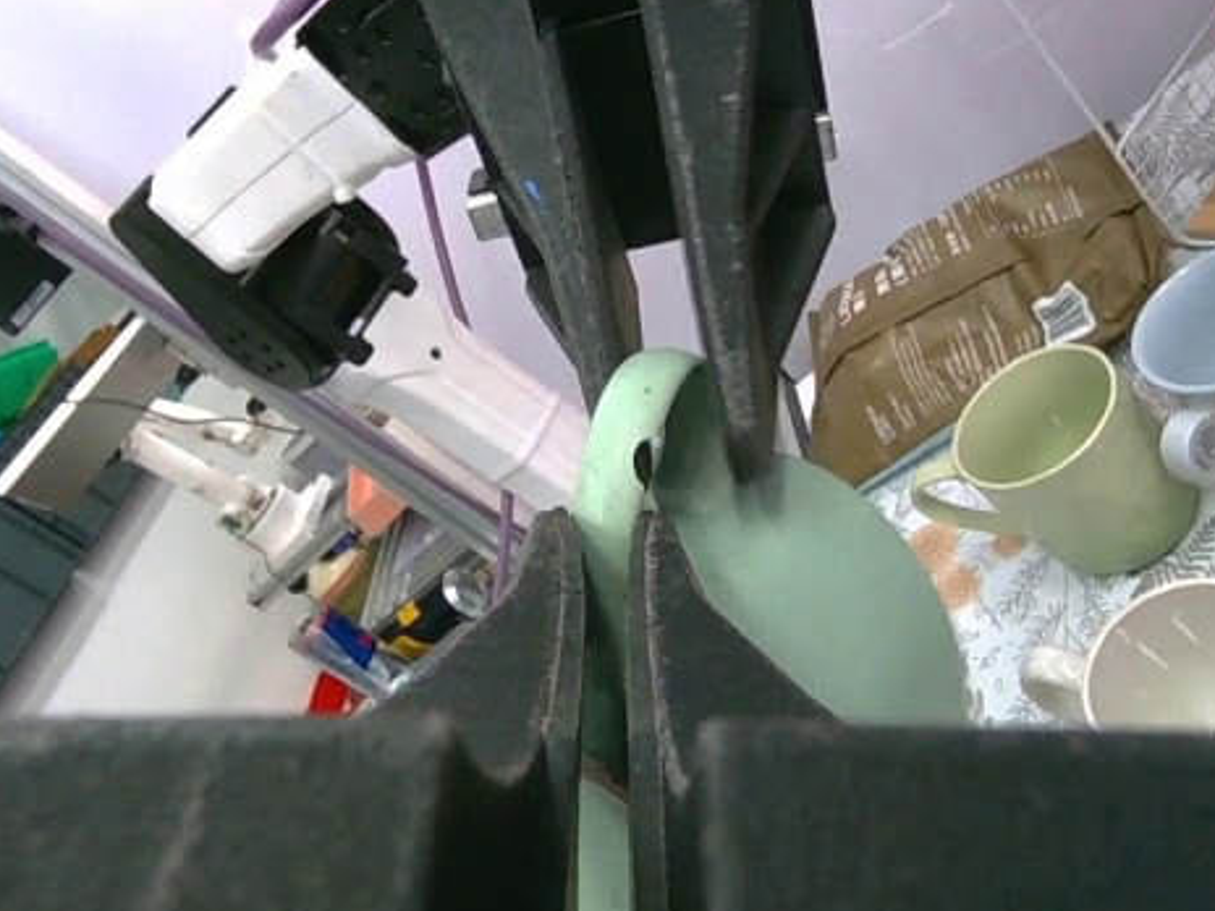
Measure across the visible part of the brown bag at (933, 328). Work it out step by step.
Real size ≈ 24.1 cm
Edge pixels: (817, 396), (1144, 207)
Size in pixels = sqrt((1144 - 817)^2 + (396 - 207)^2) = 378 px
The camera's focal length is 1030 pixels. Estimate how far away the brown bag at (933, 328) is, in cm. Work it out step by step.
Depth = focal length * real size / size in pixels = 1030 * 24.1 / 378 = 65.7 cm
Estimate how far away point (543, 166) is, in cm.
16.3
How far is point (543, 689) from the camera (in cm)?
8.2
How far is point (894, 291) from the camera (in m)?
0.702
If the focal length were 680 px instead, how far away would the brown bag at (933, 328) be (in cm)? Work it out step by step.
Depth = focal length * real size / size in pixels = 680 * 24.1 / 378 = 43.4 cm
